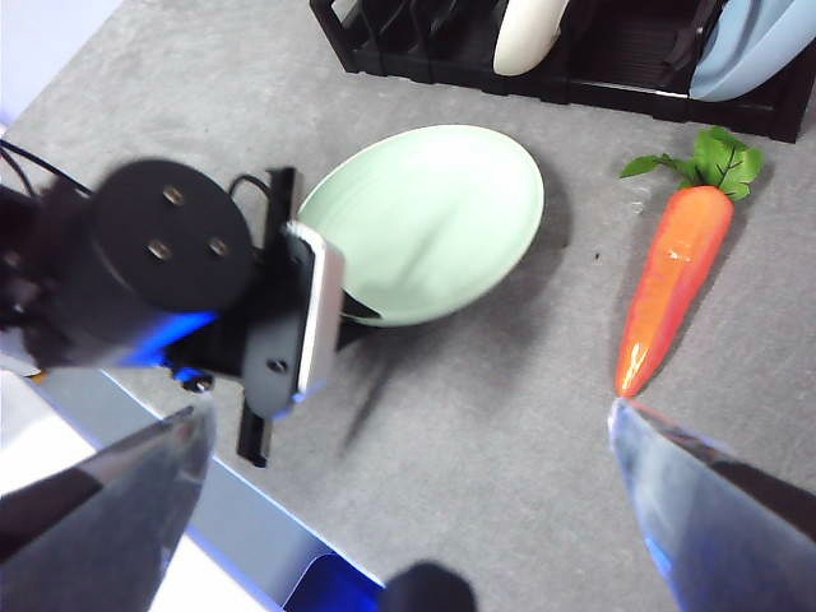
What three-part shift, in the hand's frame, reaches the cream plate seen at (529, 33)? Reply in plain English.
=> The fingertips need to go 76 mm to the right, 102 mm up and 311 mm forward.
